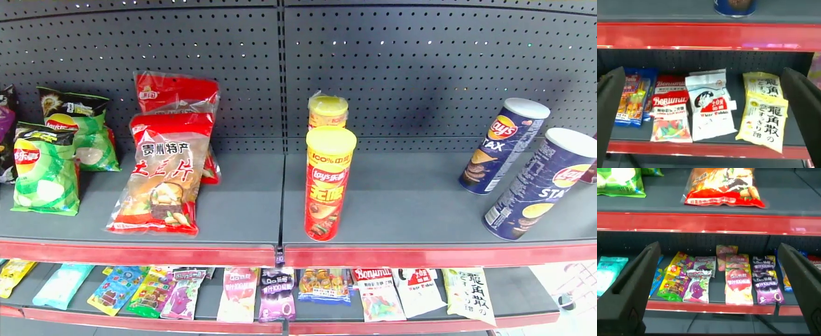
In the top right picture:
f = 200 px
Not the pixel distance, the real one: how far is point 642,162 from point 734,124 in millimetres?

535 millimetres

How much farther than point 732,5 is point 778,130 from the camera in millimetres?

344 millimetres

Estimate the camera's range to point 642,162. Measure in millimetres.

937 millimetres

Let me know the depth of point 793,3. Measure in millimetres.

351 millimetres

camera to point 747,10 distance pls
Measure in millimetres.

306 millimetres

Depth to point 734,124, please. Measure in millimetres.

659 millimetres

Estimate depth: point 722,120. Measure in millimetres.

650 millimetres

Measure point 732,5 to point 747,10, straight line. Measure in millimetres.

22 millimetres

